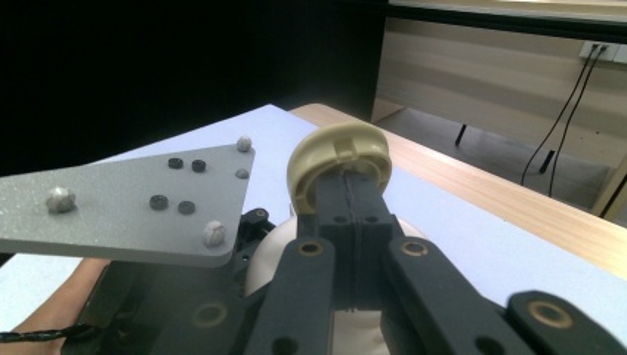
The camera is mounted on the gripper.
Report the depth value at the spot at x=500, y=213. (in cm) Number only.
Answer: 34.2
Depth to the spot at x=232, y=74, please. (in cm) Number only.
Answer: 78.5
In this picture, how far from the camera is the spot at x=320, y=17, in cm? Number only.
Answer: 93.4
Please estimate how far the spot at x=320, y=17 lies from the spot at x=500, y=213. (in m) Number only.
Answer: 0.799
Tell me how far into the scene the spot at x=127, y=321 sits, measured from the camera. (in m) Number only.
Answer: 0.084
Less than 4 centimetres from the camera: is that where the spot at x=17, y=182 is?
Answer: No.
